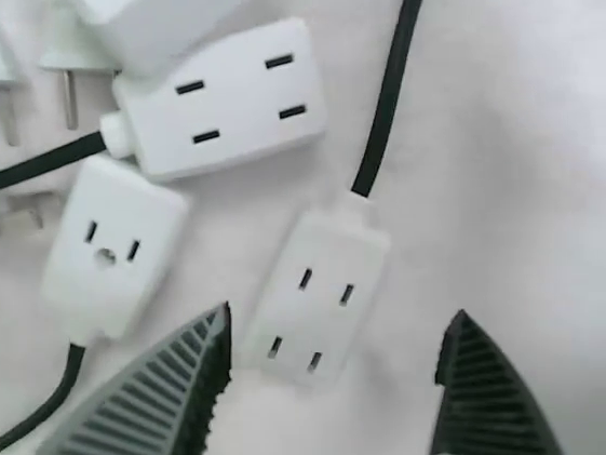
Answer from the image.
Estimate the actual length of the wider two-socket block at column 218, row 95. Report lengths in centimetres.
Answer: 5.2cm
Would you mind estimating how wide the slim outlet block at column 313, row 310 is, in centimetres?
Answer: 3.3cm
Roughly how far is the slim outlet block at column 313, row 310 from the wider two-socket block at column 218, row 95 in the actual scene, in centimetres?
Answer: 7.2cm
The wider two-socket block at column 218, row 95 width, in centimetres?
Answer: 3.1cm
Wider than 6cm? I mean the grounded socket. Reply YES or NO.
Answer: NO
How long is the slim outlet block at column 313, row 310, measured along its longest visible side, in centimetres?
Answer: 6.5cm
